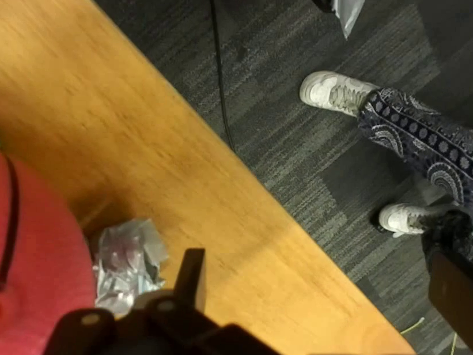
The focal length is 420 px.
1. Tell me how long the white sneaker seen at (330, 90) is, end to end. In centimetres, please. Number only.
17.7
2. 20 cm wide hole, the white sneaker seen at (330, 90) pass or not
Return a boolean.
true
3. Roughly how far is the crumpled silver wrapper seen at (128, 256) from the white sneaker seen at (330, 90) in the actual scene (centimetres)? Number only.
107.8
